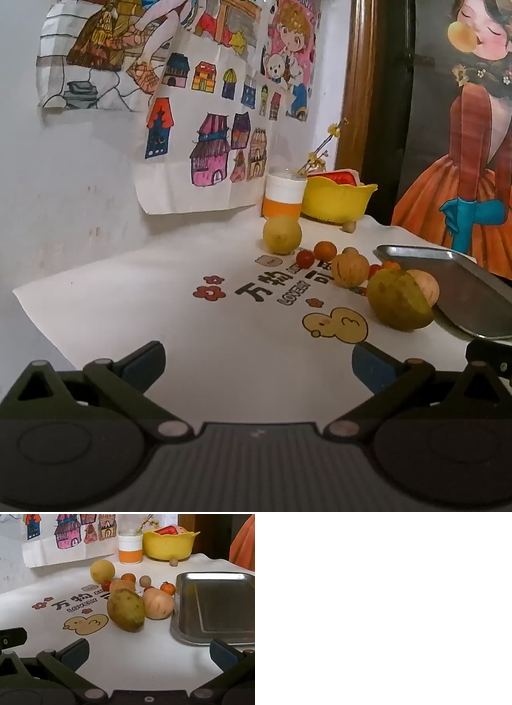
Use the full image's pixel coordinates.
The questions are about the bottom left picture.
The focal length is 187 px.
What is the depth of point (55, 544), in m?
0.43
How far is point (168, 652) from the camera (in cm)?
21.5
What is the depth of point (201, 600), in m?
0.35
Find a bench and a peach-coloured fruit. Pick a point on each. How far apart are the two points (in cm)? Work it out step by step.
Bench: pixel (122, 653), depth ≈ 21.3 cm
Peach-coloured fruit: pixel (158, 606), depth ≈ 26.3 cm
Gap in the image plane ≈ 7.0 cm
Depth gap = 26.3 - 21.3 = 5.0 cm
Straight-line distance = √(gap in the image plane² + depth gap²) = √(7.0² + 5.0²) = 8.6 cm
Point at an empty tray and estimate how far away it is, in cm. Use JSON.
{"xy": [237, 607], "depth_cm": 31.3}
